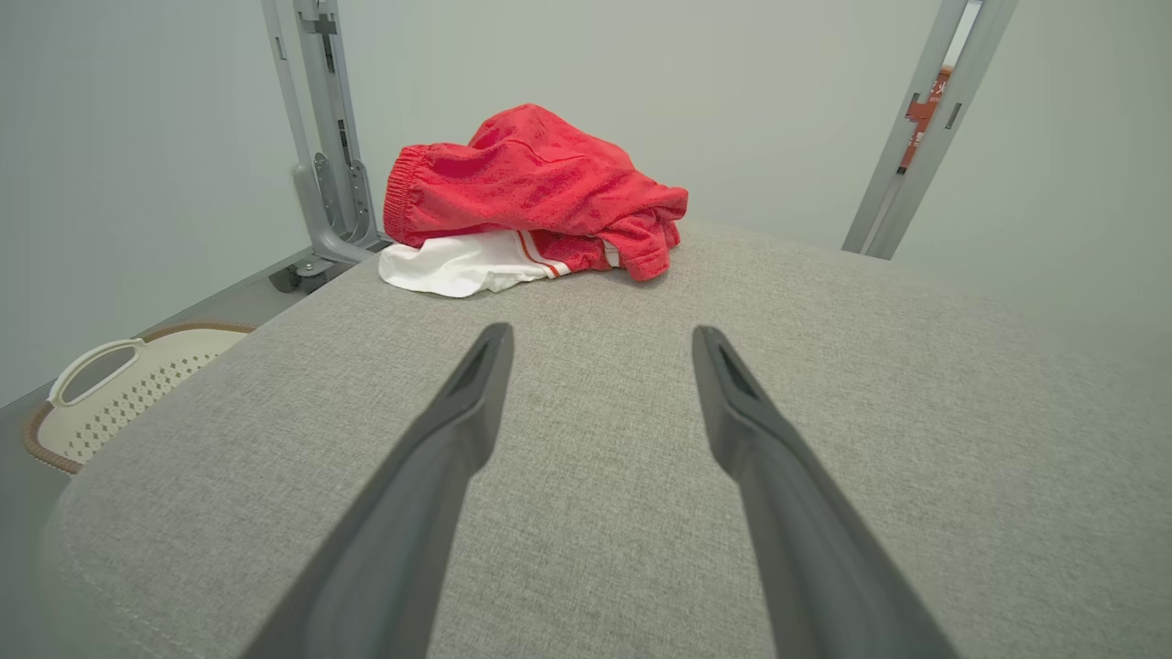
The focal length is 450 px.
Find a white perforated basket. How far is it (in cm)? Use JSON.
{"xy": [95, 408], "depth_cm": 51.2}
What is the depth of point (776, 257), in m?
0.42
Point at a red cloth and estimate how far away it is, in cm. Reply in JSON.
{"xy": [538, 179], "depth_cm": 31.7}
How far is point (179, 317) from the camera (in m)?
0.70
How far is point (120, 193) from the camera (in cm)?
58.9
